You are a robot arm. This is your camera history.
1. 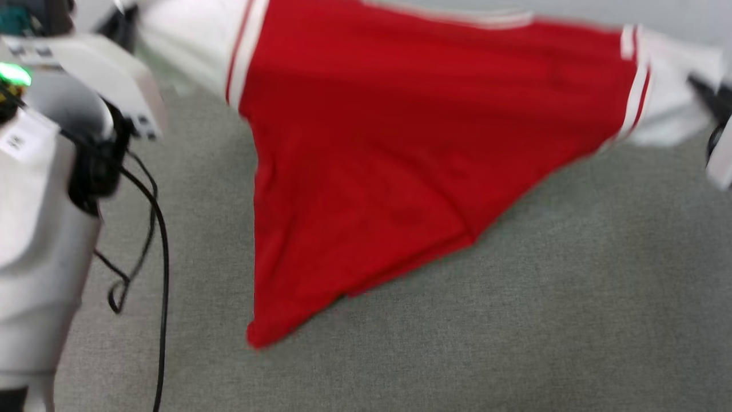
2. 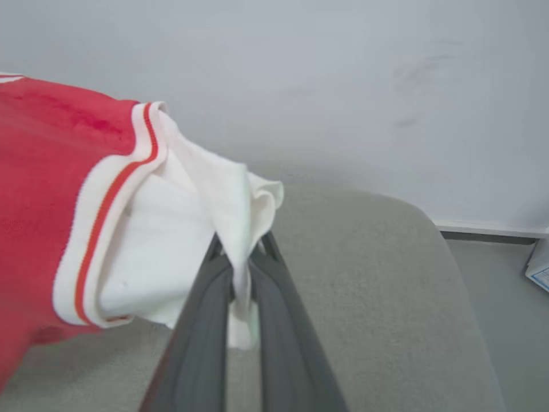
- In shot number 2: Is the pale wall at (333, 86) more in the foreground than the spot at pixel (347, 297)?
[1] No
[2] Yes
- [1] No
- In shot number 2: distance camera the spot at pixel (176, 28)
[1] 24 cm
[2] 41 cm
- [2] 41 cm
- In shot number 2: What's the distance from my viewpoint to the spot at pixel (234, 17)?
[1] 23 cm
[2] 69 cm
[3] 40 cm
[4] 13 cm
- [3] 40 cm
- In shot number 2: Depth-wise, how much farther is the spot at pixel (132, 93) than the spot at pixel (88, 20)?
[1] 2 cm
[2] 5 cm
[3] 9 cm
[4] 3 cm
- [3] 9 cm
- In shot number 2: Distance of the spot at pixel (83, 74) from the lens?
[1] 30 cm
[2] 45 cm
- [2] 45 cm
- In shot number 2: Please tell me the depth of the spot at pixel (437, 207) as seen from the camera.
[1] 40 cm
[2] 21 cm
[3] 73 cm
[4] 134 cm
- [3] 73 cm
